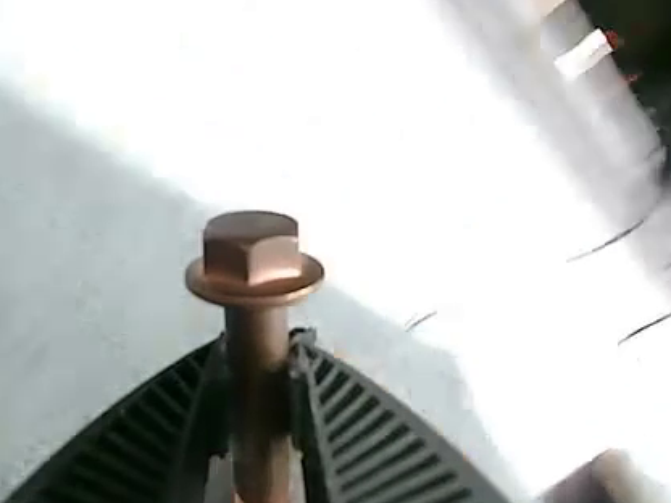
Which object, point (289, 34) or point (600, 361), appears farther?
point (600, 361)

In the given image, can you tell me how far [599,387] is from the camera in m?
1.07

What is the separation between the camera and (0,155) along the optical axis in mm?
376

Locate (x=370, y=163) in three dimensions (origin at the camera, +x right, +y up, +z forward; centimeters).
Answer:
(3.0, 7.5, 62.8)

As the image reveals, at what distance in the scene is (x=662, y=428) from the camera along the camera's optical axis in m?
1.25

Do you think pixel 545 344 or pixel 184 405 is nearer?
pixel 184 405

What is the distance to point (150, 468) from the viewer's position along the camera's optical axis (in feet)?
0.31

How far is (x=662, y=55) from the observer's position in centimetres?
83.8

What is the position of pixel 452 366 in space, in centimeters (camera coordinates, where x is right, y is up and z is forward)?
(12.1, -12.0, 77.0)

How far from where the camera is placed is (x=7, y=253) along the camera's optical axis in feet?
1.07

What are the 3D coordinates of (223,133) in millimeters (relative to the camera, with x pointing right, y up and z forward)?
(-84, 89, 544)

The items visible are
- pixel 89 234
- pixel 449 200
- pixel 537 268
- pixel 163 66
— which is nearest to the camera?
pixel 89 234

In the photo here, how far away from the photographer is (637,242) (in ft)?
2.81

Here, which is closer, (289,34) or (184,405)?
(184,405)

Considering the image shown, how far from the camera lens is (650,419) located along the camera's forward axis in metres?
1.20

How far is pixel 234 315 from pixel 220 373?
0.034 ft

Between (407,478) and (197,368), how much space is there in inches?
1.70

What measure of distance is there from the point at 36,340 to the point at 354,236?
0.41m

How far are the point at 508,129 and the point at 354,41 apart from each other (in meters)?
0.20

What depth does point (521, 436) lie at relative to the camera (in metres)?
1.09

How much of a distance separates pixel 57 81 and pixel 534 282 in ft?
1.89

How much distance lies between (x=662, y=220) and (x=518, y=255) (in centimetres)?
17.5

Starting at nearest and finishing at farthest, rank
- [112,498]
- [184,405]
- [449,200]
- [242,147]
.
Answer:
[112,498] < [184,405] < [242,147] < [449,200]
